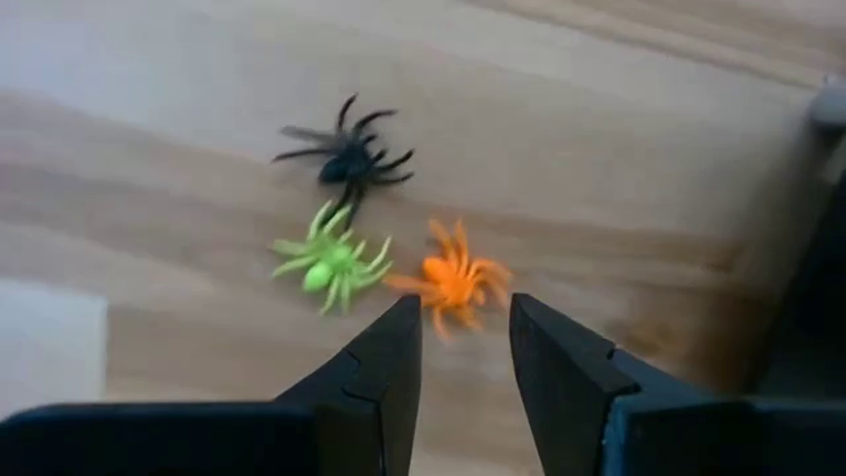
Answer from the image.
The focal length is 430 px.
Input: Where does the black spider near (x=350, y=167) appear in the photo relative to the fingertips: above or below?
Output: In the photo, the black spider near (x=350, y=167) is above the fingertips.
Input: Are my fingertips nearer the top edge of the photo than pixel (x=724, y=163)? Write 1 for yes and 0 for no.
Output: 0.
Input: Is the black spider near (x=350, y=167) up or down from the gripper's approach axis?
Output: Go up.
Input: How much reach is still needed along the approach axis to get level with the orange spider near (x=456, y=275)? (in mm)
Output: Approx. 16mm.
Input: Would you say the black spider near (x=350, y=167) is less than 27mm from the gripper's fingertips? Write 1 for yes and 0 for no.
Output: 0
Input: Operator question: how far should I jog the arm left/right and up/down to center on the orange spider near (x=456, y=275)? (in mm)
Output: The move is 3mm left and 3mm up.
